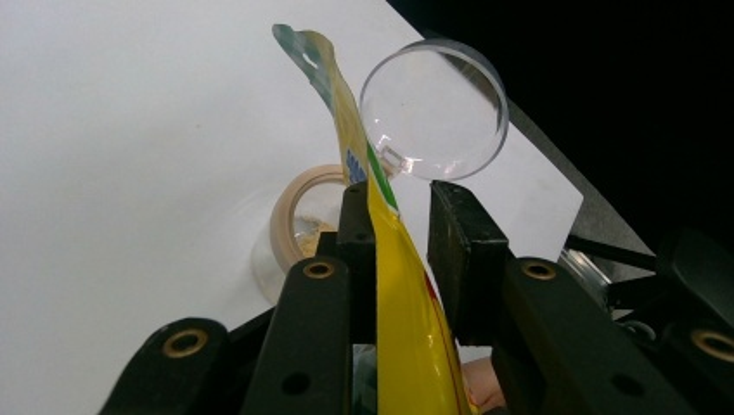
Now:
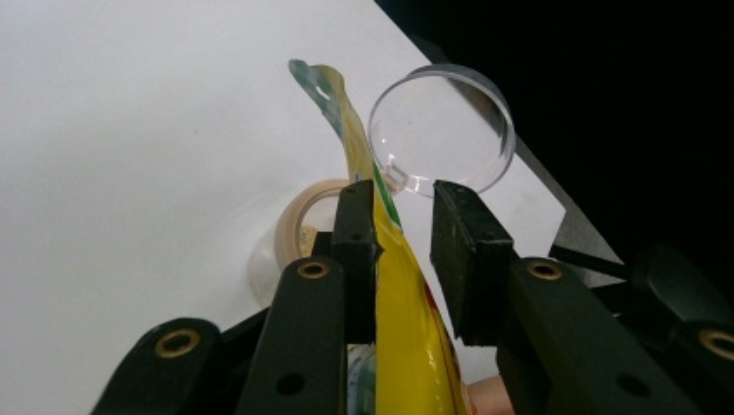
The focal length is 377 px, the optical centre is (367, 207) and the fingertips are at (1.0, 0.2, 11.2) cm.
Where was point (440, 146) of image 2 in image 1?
[436, 125]
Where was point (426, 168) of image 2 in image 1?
[422, 149]
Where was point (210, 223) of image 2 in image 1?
[212, 215]
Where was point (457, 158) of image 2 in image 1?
[453, 137]
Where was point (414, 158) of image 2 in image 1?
[410, 139]
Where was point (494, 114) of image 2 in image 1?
[488, 89]
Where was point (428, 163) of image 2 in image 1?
[424, 144]
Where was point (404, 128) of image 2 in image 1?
[397, 107]
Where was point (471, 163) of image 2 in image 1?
[467, 142]
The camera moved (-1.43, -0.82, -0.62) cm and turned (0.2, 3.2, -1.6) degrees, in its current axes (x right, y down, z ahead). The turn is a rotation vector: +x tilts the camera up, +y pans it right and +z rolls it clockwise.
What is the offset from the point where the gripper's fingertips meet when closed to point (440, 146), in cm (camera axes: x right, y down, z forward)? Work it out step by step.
Same point in image 1: (436, 125)
Lens distortion: small
With the camera's turn undone = (436, 125) rotated by (-0.2, -3.2, 1.6) degrees = (417, 129)
Shift in x = 417 - 440 = -23 px
Pixels from centre = 417 - 367 = 50 px
Depth = (focal length · move right - pixels from centre · move ahead) / shift = (377 · (-1.43) - 50 · (-0.62)) / (-23) = (-539.11 - (-31)) / (-23) = -508.11 / (-23) = 22.1 cm
Right of the camera = (x - centre x) · depth / focal length = (440 - 367) · 22.1 / 377 = 4.3 cm
Down from the camera = (y - centre y) · depth / focal length = (146 - 207) · 22.1 / 377 = -3.6 cm
Offset = (right, down, depth) - fingertips = (4.3, -3.6, 22.1) - (1.0, 0.2, 11.2) = (3.3, -3.8, 10.9) cm
Between the fingers? no
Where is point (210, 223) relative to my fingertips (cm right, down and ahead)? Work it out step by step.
Same point in image 1: (212, 215)
Lens distortion: small
With the camera's turn undone = (212, 215) rotated by (-0.2, -3.2, 1.6) degrees = (187, 212)
Shift in x = 187 - 210 = -23 px
Pixels from centre = 187 - 367 = -180 px
Depth = (focal length · move right - pixels from centre · move ahead) / shift = (377 · (-1.43) - (-180) · (-0.62)) / (-23) = (-539.11 - 111.6) / (-23) = -650.71 / (-23) = 28.3 cm
Right of the camera = (x - centre x) · depth / focal length = (210 - 367) · 28.3 / 377 = -11.8 cm
Down from the camera = (y - centre y) · depth / focal length = (223 - 207) · 28.3 / 377 = 1.2 cm
Offset = (right, down, depth) - fingertips = (-11.8, 1.2, 28.3) - (1.0, 0.2, 11.2) = (-12.8, 1.0, 17.1) cm
Between the fingers? no
